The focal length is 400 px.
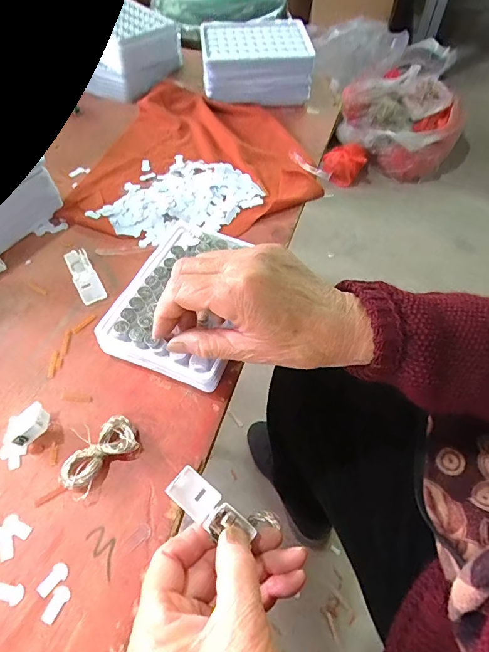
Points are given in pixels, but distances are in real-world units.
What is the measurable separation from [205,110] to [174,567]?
47.9 cm

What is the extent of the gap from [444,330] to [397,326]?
0.03 m

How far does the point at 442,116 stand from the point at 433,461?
122.1 cm

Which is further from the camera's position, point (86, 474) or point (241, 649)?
point (86, 474)

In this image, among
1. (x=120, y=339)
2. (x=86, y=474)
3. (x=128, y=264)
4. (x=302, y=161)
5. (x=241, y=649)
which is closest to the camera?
(x=241, y=649)

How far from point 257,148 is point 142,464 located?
0.37 m

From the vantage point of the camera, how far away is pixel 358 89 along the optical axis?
1.15 meters

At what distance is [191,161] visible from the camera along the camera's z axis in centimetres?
44.7

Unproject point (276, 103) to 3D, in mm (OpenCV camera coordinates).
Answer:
(41, -286, 515)

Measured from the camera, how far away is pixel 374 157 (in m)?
1.28

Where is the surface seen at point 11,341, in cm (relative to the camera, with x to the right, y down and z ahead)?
(-18.5, 1.3, 31.9)

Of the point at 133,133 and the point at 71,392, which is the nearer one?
the point at 71,392

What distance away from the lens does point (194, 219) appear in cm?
39.7

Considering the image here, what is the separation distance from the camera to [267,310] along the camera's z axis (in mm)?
236

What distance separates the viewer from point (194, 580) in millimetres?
219

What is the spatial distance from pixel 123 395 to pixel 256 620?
169mm

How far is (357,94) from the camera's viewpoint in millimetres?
1167

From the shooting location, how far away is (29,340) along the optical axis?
31.9cm

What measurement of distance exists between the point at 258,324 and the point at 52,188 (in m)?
0.27

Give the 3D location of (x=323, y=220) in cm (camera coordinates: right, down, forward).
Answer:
(22.2, -29.5, 112.8)

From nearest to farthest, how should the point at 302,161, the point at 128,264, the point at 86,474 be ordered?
1. the point at 86,474
2. the point at 128,264
3. the point at 302,161

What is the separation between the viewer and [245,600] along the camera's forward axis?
0.18 meters

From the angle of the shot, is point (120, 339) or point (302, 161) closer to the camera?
point (120, 339)
